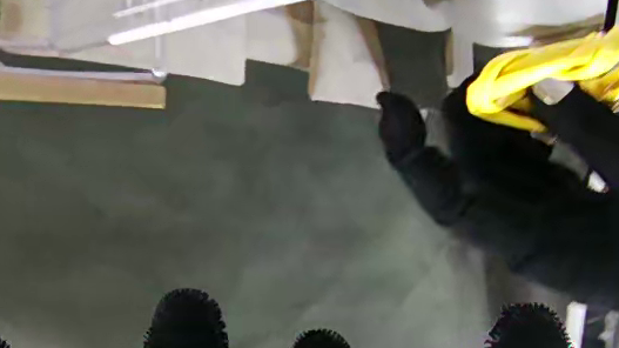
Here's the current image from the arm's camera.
Prompt: How far do you reckon the spot at pixel (x=403, y=54) is from the spot at pixel (x=421, y=305) in inches? A rough figure will do. Tell me briefly.
Response: roughly 17 inches

Prompt: Which is nearest the camera out of the spot at pixel (x=505, y=231) and the spot at pixel (x=424, y=310)? Tell me briefly.
Response: The spot at pixel (x=505, y=231) is the nearer one.

Prompt: how far away is the spot at pixel (x=401, y=249) from the spot at pixel (x=183, y=48)
(Unit: inches) A rough figure will do. Tell me briefly.
Response: Straight line: 20 inches.

